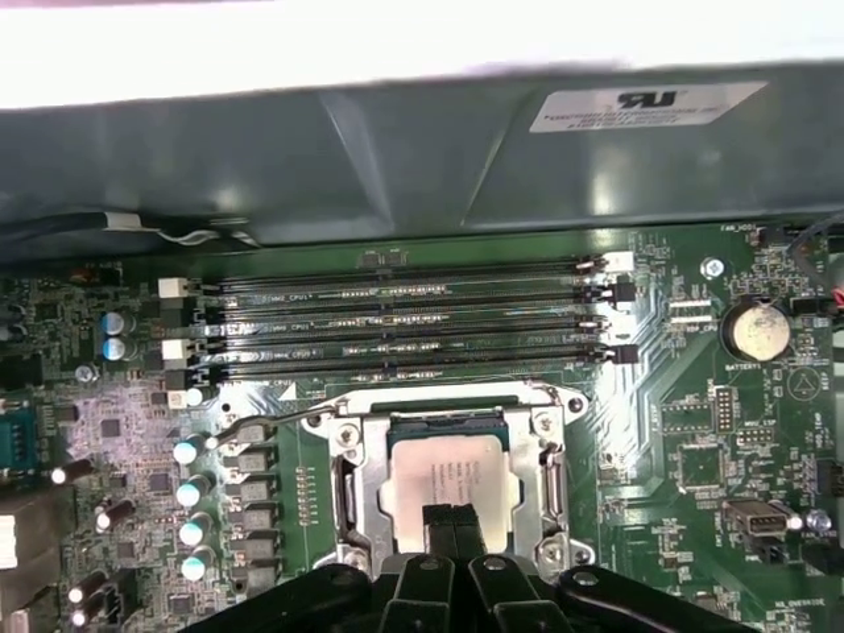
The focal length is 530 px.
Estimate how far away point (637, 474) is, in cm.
19.0
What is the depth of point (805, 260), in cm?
18.6
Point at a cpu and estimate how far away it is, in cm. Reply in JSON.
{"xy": [449, 464], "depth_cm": 18.1}
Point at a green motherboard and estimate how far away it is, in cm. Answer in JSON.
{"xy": [687, 447], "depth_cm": 19.0}
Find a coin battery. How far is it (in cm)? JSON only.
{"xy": [753, 329], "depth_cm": 18.3}
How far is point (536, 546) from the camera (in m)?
0.183
